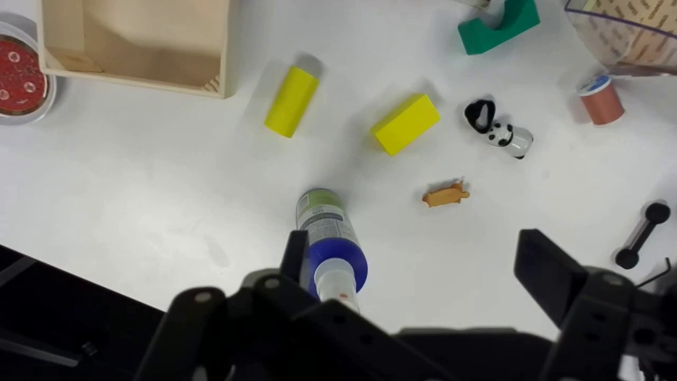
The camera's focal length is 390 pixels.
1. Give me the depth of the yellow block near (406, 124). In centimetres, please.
about 35.8 centimetres
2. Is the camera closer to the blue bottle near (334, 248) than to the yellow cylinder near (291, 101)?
yes
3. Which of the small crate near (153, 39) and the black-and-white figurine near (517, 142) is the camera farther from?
the black-and-white figurine
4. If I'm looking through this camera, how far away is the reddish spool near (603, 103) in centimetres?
about 38.5 centimetres
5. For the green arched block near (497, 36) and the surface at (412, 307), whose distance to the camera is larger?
the surface at (412, 307)
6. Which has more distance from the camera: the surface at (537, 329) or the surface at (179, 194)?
the surface at (537, 329)
